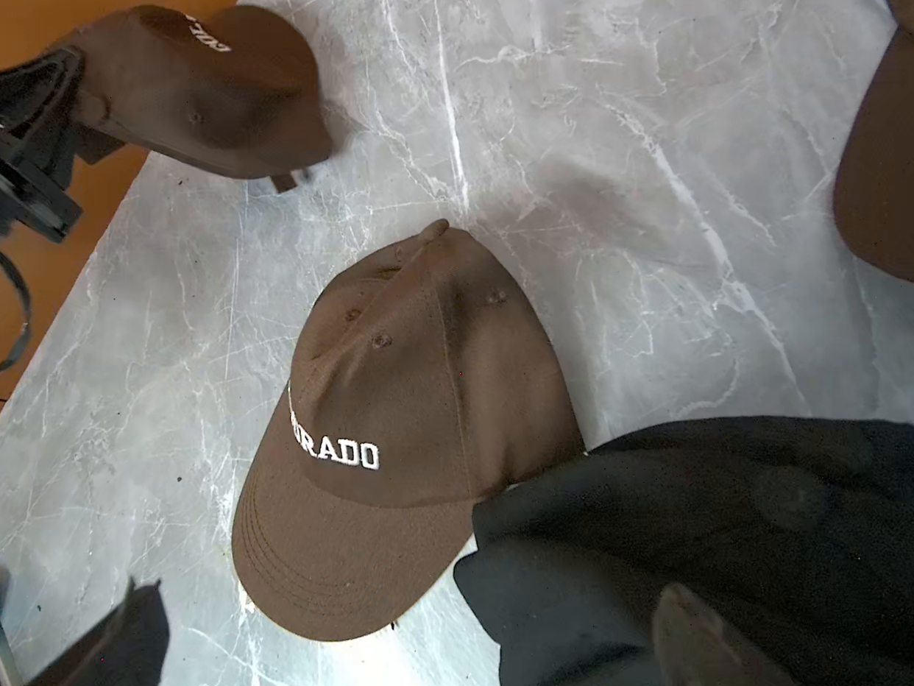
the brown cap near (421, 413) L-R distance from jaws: 5 mm to the right
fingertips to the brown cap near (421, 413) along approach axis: 148 mm
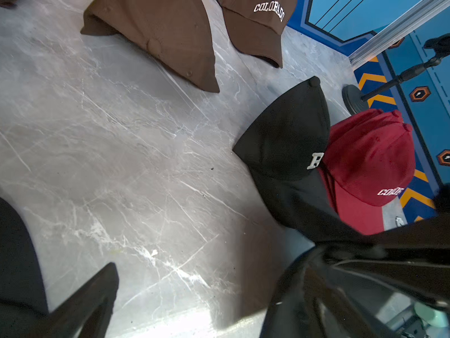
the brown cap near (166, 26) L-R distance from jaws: 53 mm to the left
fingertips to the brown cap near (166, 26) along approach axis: 203 mm
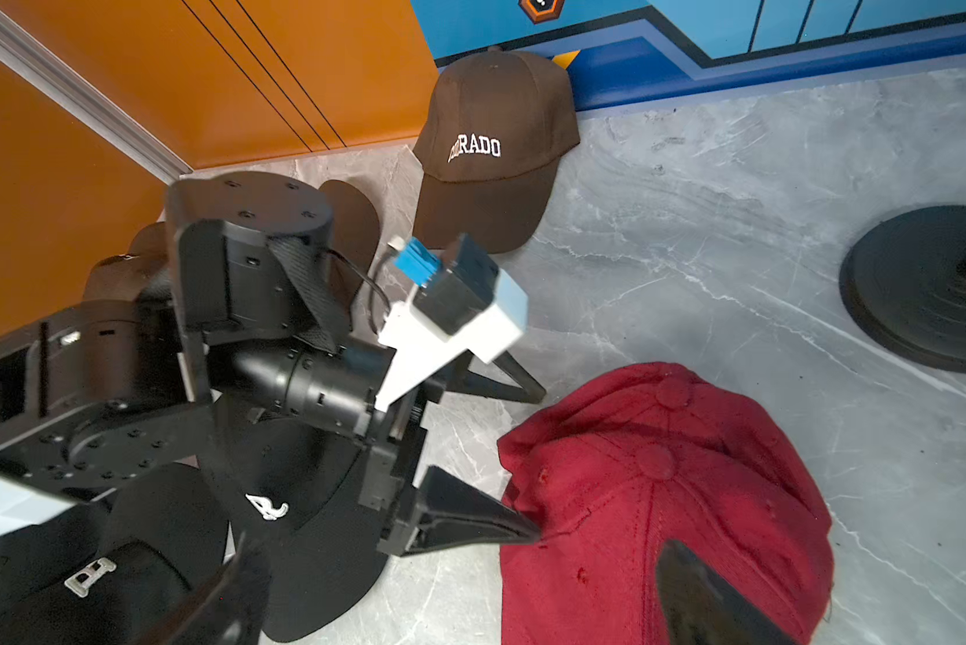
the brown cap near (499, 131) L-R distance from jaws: 34 mm to the right
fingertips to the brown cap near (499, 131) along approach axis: 376 mm
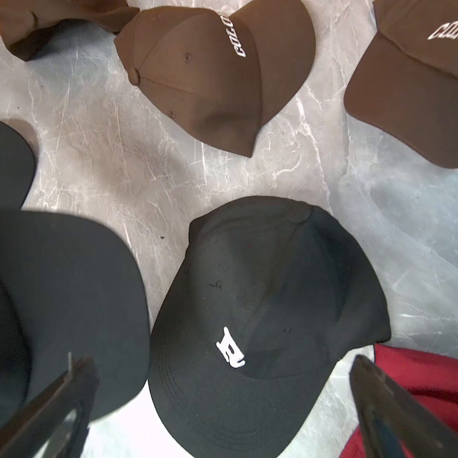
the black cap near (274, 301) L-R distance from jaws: 35 mm to the right
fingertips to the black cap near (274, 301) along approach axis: 74 mm
